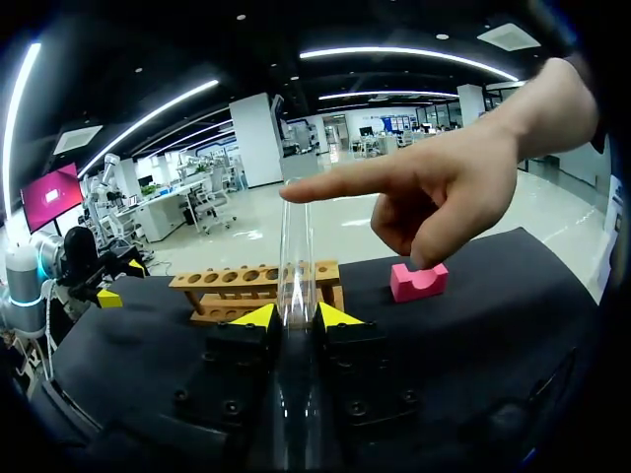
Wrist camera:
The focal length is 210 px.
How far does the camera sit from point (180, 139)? Maybe 5.12 m.
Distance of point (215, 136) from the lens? Roughly 5.19 m.
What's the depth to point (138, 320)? The depth is 0.29 m.
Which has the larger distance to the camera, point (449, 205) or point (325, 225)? point (325, 225)
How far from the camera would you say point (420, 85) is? It's 4.32 m away.
